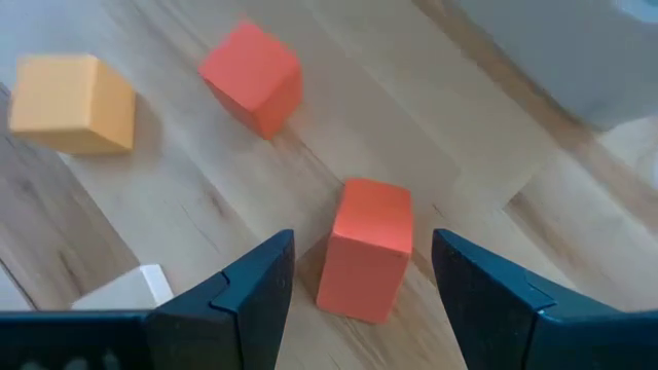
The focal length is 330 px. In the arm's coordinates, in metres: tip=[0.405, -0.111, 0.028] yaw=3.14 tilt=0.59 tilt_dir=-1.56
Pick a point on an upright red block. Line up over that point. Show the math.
Upright red block: pixel (366, 252)
Spot straight below the gripper: (365, 244)
Offset right in the picture ≈ 0.001 m
Offset up in the picture ≈ -0.002 m
Picture right, in the arm's axes = (cos(yaw), sin(yaw)) = (cos(3.14), sin(3.14)) = (-1.000, 0.002)
Picture up, in the arm's axes = (-sin(yaw), cos(yaw)) = (-0.002, -1.000)
Move = offset right × picture right + offset up × picture up = 0.001 × (-1.000, 0.002) + (-0.002) × (-0.002, -1.000) = (-0.001, 0.002) m
New position = tip + move = (0.405, -0.111) + (-0.001, 0.002) = (0.404, -0.109) m
Distance to move = √((-0.001)² + 0.002²) = 0.002 m
Lined up before the move (within 0.02 m)? 0.002 < 0.02, so yes
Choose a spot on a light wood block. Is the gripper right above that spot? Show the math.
Light wood block: pixel (126, 288)
Spot straight below the gripper: (365, 244)
Offset right in the picture ≈ -0.091 m
Offset up in the picture ≈ -0.016 m
Picture right, in the arm's axes = (cos(yaw), sin(yaw)) = (cos(3.14), sin(3.14)) = (-1.000, 0.002)
Picture up, in the arm's axes = (-sin(yaw), cos(yaw)) = (-0.002, -1.000)
Move = offset right × picture right + offset up × picture up = -0.091 × (-1.000, 0.002) + (-0.016) × (-0.002, -1.000) = (0.091, 0.016) m
New position = tip + move = (0.405, -0.111) + (0.091, 0.016) = (0.496, -0.095) m
Distance to move = √(0.091² + 0.016²) = 0.092 m
Lined up (within 0.02 m)? 0.092 ≥ 0.02, so no
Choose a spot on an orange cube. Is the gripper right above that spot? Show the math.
Orange cube: pixel (71, 103)
Spot straight below the gripper: (365, 244)
Offset right in the picture ≈ -0.109 m
Offset up in the picture ≈ 0.052 m
Picture right, in the arm's axes = (cos(yaw), sin(yaw)) = (cos(3.14), sin(3.14)) = (-1.000, 0.002)
Picture up, in the arm's axes = (-sin(yaw), cos(yaw)) = (-0.002, -1.000)
Move = offset right × picture right + offset up × picture up = -0.109 × (-1.000, 0.002) + 0.052 × (-0.002, -1.000) = (0.109, -0.052) m
New position = tip + move = (0.405, -0.111) + (0.109, -0.052) = (0.514, -0.163) m
Distance to move = √(0.109² + (-0.052)²) = 0.121 m
Lined up (within 0.02 m)? 0.121 ≥ 0.02, so no
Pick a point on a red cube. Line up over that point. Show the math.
Red cube: pixel (252, 75)
Spot straight below the gripper: (365, 244)
Offset right in the picture ≈ -0.042 m
Offset up in the picture ≈ 0.064 m
Picture right, in the arm's axes = (cos(yaw), sin(yaw)) = (cos(3.14), sin(3.14)) = (-1.000, 0.002)
Picture up, in the arm's axes = (-sin(yaw), cos(yaw)) = (-0.002, -1.000)
Move = offset right × picture right + offset up × picture up = -0.042 × (-1.000, 0.002) + 0.064 × (-0.002, -1.000) = (0.042, -0.064) m
New position = tip + move = (0.405, -0.111) + (0.042, -0.064) = (0.447, -0.175) m
Distance to move = √(0.042² + (-0.064)²) = 0.077 m
Lined up before the move (within 0.02 m)? 0.077 ≥ 0.02, so no
